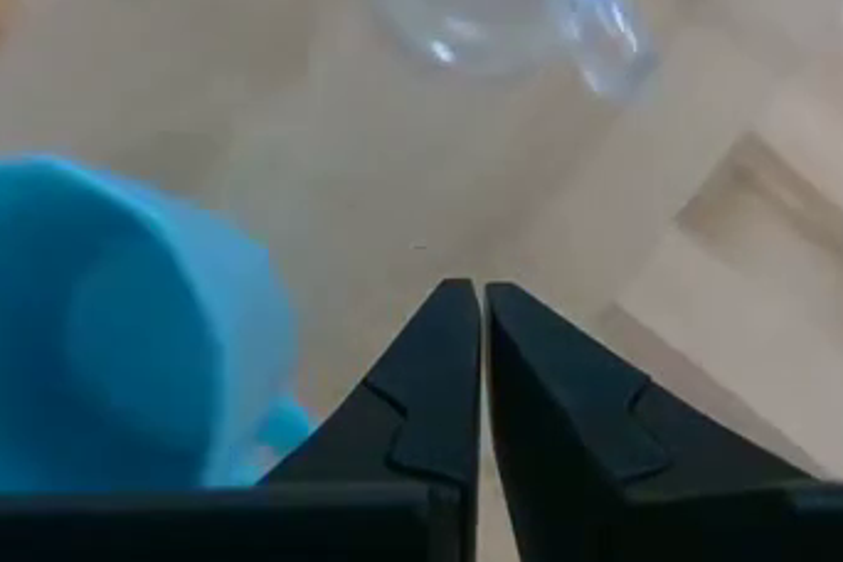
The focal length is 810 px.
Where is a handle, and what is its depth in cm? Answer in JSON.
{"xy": [610, 40], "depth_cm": 24.4}
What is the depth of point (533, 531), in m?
0.083
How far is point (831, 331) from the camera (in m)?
0.377
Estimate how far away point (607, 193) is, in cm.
24.1
